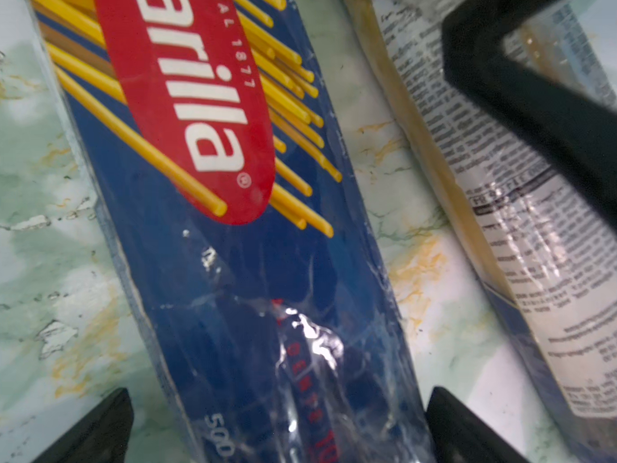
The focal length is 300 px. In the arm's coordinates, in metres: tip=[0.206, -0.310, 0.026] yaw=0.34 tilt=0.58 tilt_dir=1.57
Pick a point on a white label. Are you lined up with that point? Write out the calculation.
White label: at (578, 293)
Spot straight below the gripper: (271, 404)
Error right in the image ~ 0.104 m
Error up in the image ~ 0.031 m
Image right, in the arm's axes = (cos(yaw), sin(yaw)) = (cos(0.34), sin(0.34)) = (0.943, 0.333)
Image up, in the arm's axes = (-sin(yaw), cos(yaw)) = (-0.333, 0.943)
Move = error right * image right + error up * image up = 0.104 * (0.943, 0.333) + 0.031 * (-0.333, 0.943) = (0.088, 0.064) m
New position = tip + move = (0.206, -0.310) + (0.088, 0.064) = (0.294, -0.246) m
Distance to move = sqrt(0.088**2 + 0.064**2) = 0.109 m
Lined up (within 0.02 m)? 0.109 >= 0.02, so no
